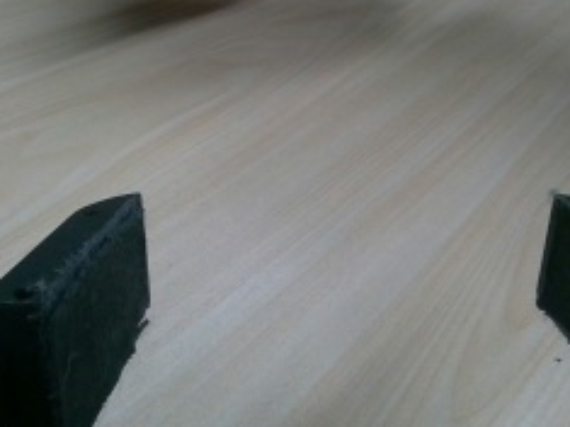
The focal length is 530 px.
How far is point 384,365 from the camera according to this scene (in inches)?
6.81

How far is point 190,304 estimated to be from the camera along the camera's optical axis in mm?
179

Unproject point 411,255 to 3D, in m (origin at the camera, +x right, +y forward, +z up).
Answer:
(0.049, 0.203, -0.016)

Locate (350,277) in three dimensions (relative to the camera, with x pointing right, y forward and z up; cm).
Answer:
(2.4, 19.3, -2.3)

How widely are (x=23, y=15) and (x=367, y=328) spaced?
0.777 ft

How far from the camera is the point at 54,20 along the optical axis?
274mm

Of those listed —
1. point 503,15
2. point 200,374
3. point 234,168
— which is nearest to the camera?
point 200,374

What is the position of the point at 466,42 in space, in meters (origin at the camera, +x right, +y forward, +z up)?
(0.110, 0.310, 0.103)

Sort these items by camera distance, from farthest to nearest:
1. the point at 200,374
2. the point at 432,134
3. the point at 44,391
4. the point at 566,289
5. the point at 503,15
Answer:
the point at 503,15 > the point at 432,134 > the point at 200,374 > the point at 566,289 > the point at 44,391

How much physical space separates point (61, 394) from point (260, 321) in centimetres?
11.2

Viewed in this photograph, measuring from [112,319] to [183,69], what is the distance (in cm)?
19.9

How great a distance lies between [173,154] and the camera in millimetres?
222

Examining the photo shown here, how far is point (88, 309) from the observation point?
7.4cm

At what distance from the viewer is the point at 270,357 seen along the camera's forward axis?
17.0cm

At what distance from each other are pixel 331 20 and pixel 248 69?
0.073m

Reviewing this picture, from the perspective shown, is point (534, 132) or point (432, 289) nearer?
point (432, 289)

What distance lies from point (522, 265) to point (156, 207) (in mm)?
145

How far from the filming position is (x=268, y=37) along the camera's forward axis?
287 mm

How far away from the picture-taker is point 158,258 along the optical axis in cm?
18.9

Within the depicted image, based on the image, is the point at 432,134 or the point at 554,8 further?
the point at 554,8

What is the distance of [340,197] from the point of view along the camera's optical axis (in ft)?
0.713

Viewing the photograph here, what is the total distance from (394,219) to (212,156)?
0.080m
